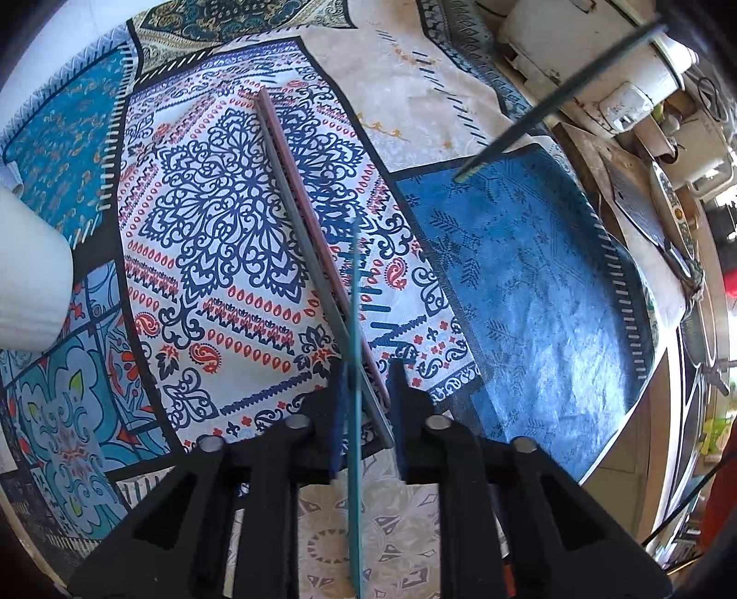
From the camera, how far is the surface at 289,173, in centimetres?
14.6 centimetres

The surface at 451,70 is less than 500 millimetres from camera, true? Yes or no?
yes

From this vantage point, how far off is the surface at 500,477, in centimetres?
6.3 centimetres

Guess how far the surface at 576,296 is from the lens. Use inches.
7.4 inches

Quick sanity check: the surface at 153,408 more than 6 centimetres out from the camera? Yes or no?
yes

